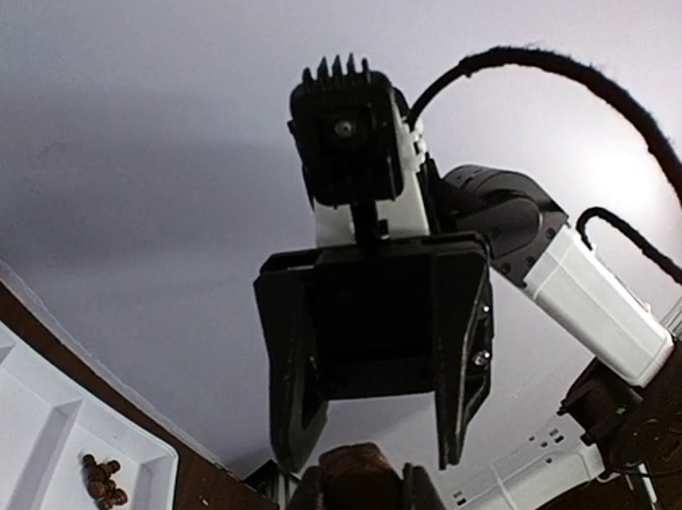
[request] For this image, determine the depth of point (288, 294). (Unit: centimeters) Tell me briefly.
[reply] 17.4 cm.
[request] Estimate the real-world distance between point (96, 494) and point (203, 139). (Unit: centimeters) Tell me briefly.
[reply] approx 36.7 cm
[request] Between point (96, 494) and point (276, 119), which is nearer the lens? Tell me briefly.
[reply] Point (96, 494), I think.
[request] Is it the case that point (657, 282) is closer to the camera than point (30, 41)?
[reply] No.
[request] what is distance of point (133, 382) to the camera
(Unit: centimeters) Tell me briefly.
[reply] It's about 52.3 cm away.
[request] Find the real distance, not the image one, between point (276, 119) and point (288, 294). (Unit: centimeters) Tell me briefly.
[reply] My estimate is 34.4 cm.
[request] Say the depth of point (203, 139). (Unit: centimeters) Tell me briefly.
[reply] Close to 46.9 cm.
